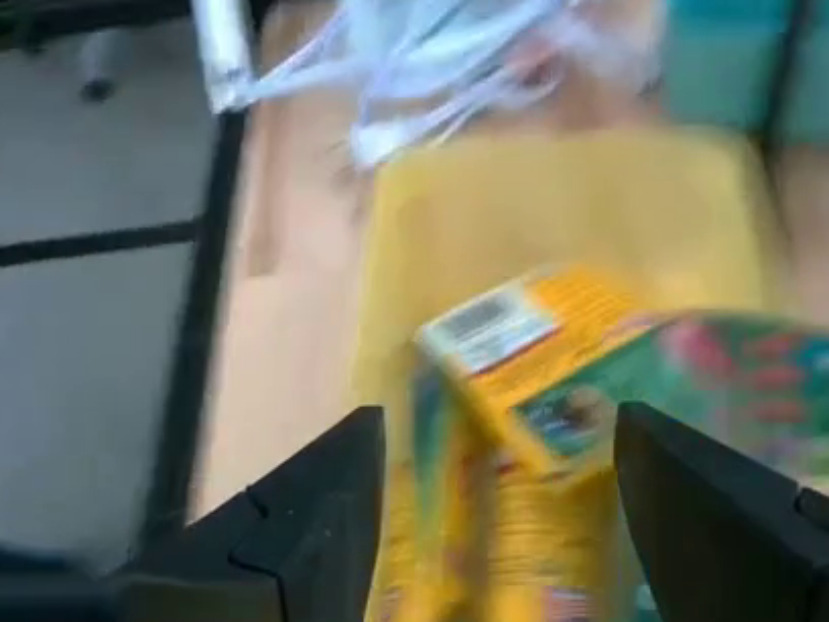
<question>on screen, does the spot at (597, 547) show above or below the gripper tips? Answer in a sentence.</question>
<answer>In the 2D image, the spot at (597, 547) is below the gripper tips.</answer>
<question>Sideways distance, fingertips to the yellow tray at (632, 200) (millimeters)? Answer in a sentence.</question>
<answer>The side-to-side move that centers the gripper on the yellow tray at (632, 200) is 59 mm right.</answer>
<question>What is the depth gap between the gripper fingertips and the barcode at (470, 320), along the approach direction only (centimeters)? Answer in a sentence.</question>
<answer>The along-axis distance from the fingertips to the barcode at (470, 320) works out to 13.9 cm.</answer>
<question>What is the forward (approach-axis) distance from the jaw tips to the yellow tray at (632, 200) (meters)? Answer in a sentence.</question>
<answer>The fingertips would come level with the yellow tray at (632, 200) after a forward move of 0.158 m.</answer>
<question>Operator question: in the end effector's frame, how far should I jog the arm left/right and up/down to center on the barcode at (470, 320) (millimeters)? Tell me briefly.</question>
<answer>Move 3 mm left and 28 mm down.</answer>
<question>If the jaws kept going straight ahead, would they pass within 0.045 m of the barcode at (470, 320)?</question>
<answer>Yes</answer>
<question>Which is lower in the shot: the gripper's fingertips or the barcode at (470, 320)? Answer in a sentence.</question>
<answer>The gripper's fingertips are lower in the shot.</answer>
